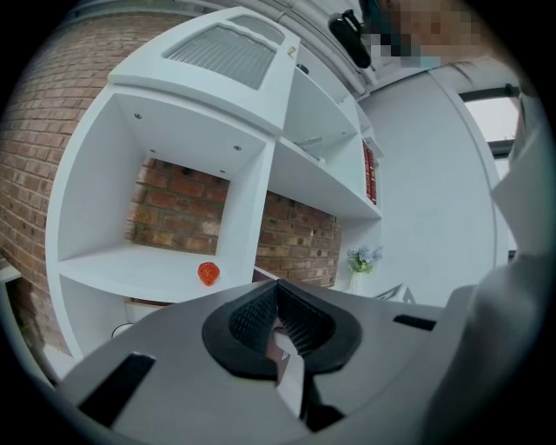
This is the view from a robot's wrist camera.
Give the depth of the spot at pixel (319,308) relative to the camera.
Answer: 6.2 cm
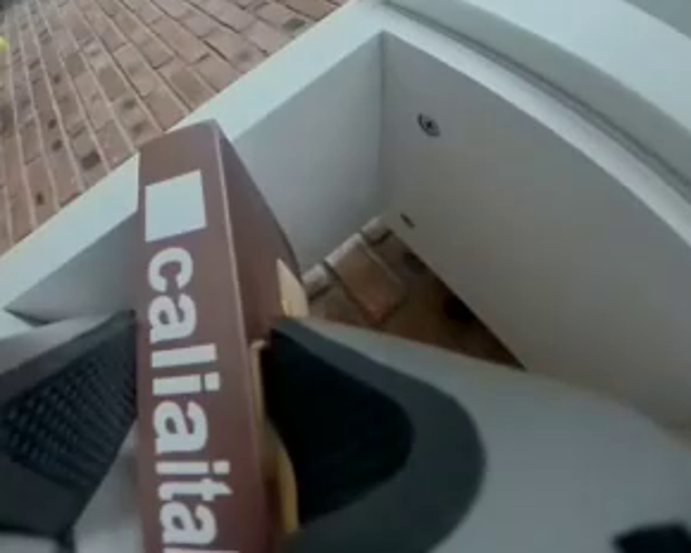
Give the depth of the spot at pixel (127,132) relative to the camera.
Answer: 52.4 cm
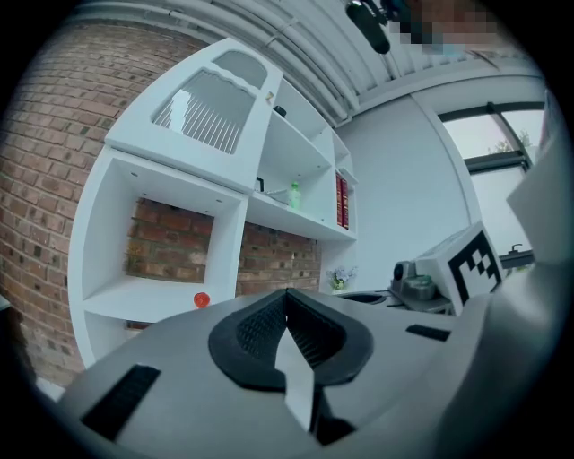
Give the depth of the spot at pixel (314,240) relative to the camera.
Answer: 94.6 cm
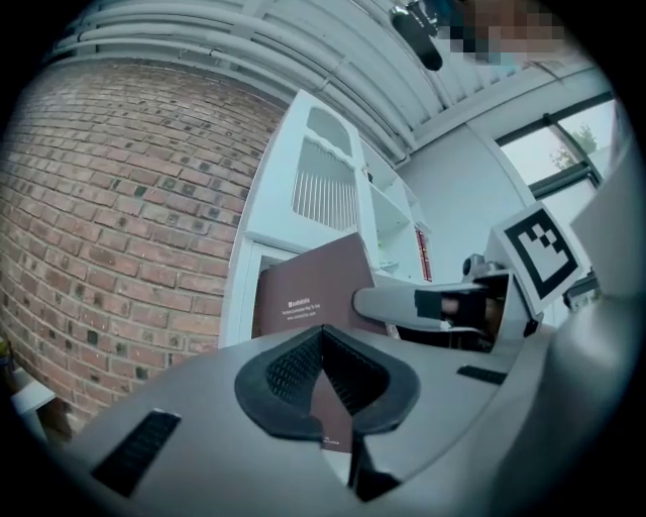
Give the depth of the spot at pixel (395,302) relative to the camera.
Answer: 10.5 cm
